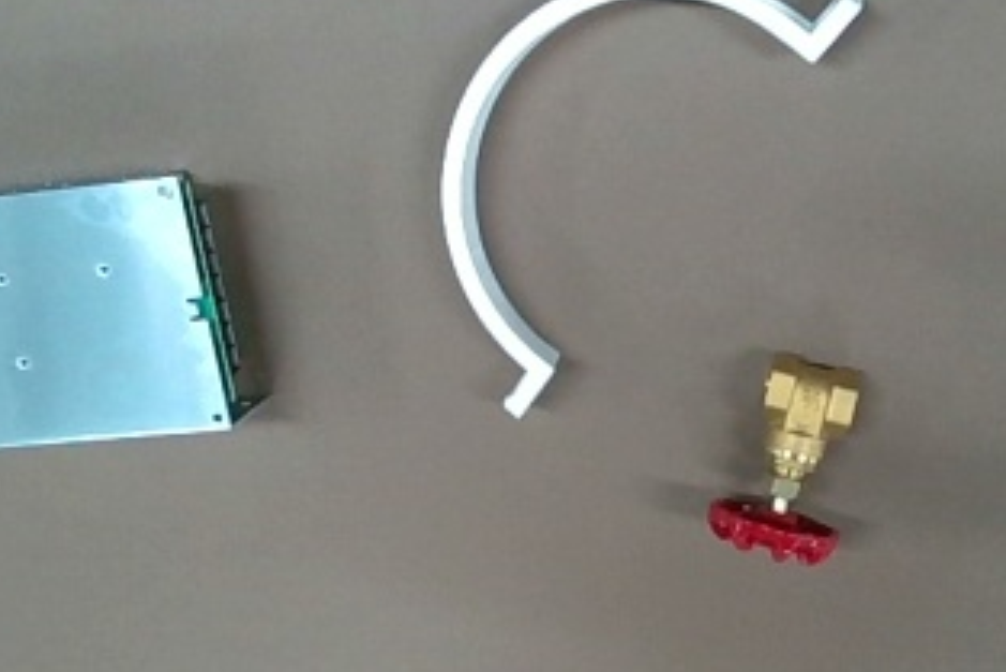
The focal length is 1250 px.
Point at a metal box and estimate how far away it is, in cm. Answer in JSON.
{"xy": [59, 313], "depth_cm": 47.1}
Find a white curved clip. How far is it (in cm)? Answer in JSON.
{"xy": [801, 33], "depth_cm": 42.9}
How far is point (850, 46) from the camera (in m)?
0.453
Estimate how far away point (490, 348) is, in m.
0.500
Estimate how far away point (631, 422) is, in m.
0.504
